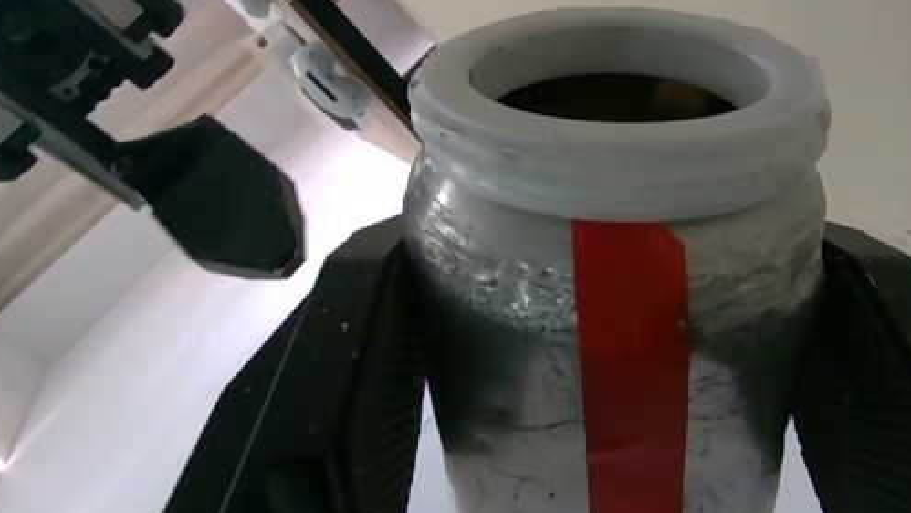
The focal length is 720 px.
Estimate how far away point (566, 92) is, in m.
0.085
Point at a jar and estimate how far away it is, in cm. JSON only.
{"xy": [676, 126], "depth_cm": 6.4}
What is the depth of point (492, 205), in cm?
6.7
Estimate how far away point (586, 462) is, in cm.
7.4
